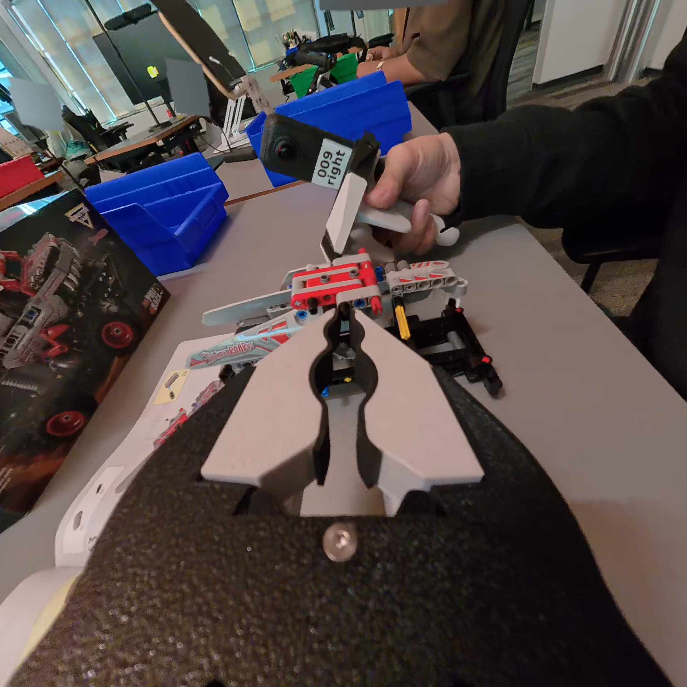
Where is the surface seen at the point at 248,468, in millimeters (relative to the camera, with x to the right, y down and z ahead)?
(-22, 28, 66)

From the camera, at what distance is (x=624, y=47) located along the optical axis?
2.435 metres

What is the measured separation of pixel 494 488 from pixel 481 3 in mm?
1172

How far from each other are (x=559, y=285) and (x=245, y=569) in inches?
10.98

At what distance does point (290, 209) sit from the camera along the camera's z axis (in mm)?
491

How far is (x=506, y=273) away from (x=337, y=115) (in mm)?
440

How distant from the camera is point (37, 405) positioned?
0.228 metres

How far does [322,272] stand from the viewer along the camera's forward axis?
16.2cm

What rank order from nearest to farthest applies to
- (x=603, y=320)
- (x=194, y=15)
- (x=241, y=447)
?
(x=241, y=447) < (x=603, y=320) < (x=194, y=15)

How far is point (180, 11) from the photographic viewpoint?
84.9 centimetres

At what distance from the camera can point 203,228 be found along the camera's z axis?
451mm

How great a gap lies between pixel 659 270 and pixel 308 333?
27.1 centimetres

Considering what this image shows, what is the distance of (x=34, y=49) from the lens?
4517 millimetres

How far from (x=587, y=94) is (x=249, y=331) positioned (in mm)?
3840

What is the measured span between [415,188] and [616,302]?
126.4 cm

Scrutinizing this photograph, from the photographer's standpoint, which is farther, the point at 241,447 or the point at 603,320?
the point at 603,320

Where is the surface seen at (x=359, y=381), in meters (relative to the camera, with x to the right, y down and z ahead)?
(0.006, 0.014, 0.109)

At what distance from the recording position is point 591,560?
0.169 ft

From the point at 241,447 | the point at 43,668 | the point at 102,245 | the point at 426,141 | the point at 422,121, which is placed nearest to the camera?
the point at 43,668

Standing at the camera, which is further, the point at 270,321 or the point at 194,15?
the point at 194,15

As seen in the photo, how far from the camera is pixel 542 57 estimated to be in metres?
2.725

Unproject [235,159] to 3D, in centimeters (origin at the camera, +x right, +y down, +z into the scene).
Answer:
(-31.7, -53.9, 84.0)
